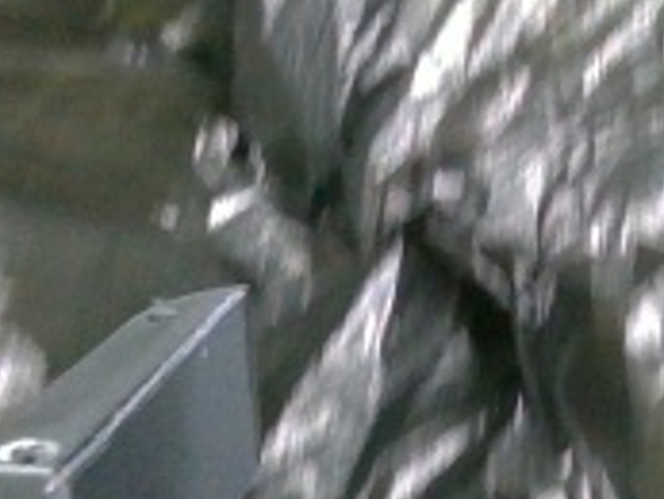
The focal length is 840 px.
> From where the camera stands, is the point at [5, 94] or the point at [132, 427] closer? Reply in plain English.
Between the point at [5, 94] and the point at [132, 427], the one closer to the camera is the point at [132, 427].
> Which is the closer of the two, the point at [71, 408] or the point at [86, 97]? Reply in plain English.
Of the point at [71, 408] and the point at [86, 97], the shallower in depth is the point at [71, 408].
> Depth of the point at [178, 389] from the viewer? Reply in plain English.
The image puts the point at [178, 389] at a depth of 0.081m.
